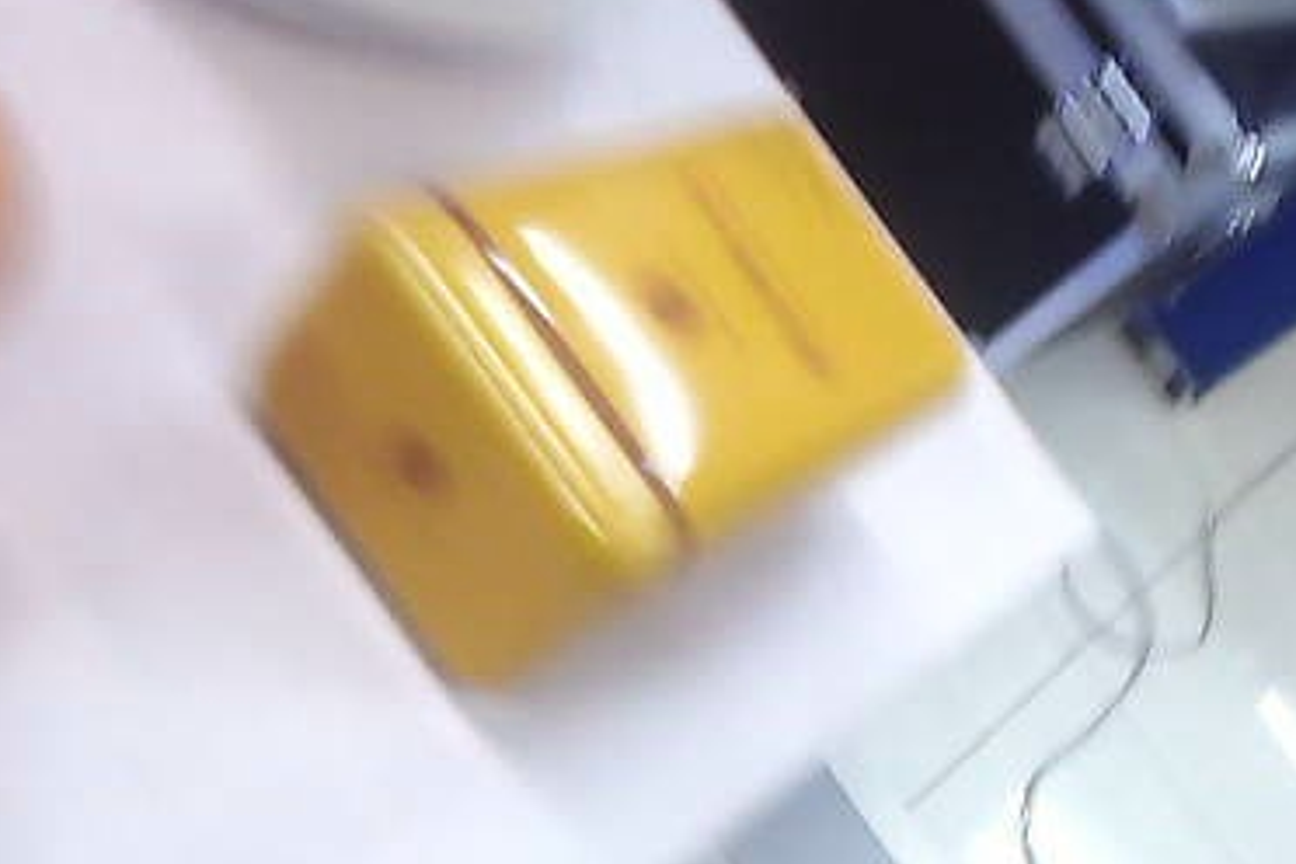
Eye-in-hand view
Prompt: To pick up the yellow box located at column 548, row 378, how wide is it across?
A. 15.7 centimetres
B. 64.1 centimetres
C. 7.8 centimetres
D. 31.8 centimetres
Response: C

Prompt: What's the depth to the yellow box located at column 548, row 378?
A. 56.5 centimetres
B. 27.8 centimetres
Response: B

